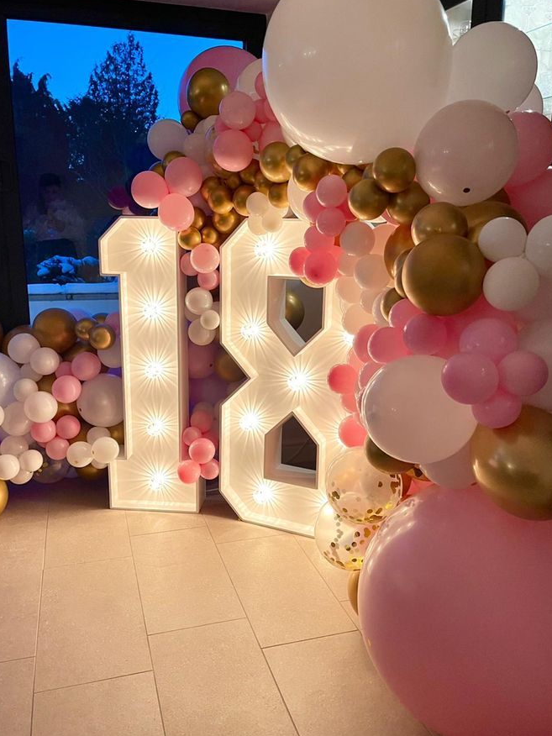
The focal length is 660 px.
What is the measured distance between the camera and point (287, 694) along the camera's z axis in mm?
1736

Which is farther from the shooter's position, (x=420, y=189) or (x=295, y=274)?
(x=295, y=274)

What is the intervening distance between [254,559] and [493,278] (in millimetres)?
1495

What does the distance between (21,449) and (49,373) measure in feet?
1.06

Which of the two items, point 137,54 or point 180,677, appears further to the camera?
point 137,54

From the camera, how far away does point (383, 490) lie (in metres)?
1.89

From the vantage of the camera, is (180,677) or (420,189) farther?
(180,677)

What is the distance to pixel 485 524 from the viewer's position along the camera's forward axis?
1.38 m

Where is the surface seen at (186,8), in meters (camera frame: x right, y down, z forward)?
(-0.39, -1.58, 2.88)

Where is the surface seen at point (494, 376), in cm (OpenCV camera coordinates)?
(41, 2, 123)

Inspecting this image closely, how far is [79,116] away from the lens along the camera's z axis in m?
2.90

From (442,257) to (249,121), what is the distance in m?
1.05

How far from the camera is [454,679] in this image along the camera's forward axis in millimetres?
1366

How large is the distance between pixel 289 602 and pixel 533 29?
81.0 inches

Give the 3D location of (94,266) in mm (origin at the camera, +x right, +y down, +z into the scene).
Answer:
(-847, -473, 3056)

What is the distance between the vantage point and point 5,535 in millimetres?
2527

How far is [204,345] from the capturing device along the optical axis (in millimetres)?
2761

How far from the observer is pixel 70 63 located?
2.85 meters

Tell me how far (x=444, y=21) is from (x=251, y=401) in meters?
1.47

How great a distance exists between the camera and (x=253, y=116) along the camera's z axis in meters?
2.05

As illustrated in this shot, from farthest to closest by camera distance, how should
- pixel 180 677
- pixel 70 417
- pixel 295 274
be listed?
pixel 70 417
pixel 295 274
pixel 180 677

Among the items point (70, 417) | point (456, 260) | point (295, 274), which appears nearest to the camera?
point (456, 260)

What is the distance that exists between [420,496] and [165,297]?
4.58 ft
